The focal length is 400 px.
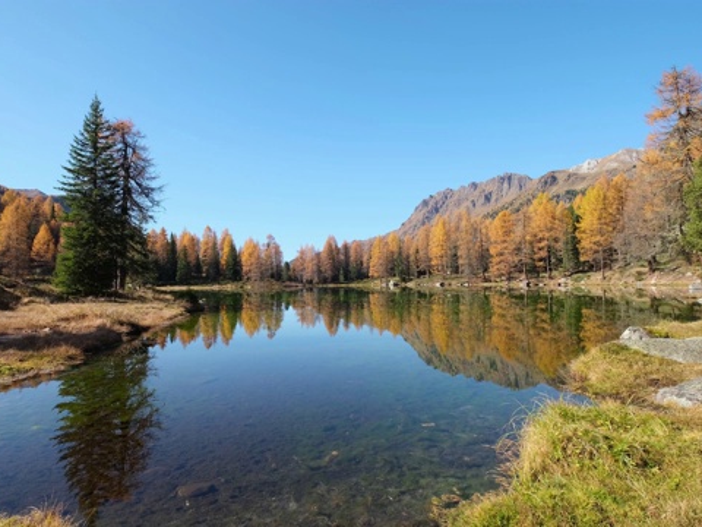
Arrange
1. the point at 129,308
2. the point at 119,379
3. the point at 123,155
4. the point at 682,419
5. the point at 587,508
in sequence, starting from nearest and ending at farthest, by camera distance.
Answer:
the point at 587,508, the point at 682,419, the point at 119,379, the point at 129,308, the point at 123,155

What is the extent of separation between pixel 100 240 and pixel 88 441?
3052 cm

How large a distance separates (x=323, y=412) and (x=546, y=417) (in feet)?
22.8

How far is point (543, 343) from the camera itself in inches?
897

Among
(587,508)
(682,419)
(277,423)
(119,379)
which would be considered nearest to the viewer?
(587,508)

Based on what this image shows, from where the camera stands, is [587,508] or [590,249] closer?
[587,508]

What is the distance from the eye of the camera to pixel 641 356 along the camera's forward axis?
14.9 m

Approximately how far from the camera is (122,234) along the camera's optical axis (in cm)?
3723

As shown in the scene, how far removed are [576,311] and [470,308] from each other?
1043cm

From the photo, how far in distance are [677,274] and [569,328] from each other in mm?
45458

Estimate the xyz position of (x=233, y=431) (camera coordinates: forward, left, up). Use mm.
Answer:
(10943, 3318, -4676)

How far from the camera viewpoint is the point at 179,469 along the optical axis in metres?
8.53

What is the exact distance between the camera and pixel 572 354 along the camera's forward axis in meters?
19.6

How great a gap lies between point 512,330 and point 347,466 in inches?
866

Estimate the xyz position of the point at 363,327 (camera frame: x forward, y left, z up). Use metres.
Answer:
(33.65, -0.93, -5.38)

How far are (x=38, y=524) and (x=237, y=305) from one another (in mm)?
52288

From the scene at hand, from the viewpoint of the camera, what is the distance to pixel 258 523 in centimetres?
674

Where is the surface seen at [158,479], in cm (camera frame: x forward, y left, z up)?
(801, 399, -445)

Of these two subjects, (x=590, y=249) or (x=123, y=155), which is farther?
(x=590, y=249)

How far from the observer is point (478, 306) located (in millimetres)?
45758

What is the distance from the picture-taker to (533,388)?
49.0ft

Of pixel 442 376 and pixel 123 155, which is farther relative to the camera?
pixel 123 155

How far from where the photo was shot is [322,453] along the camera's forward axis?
9.65m
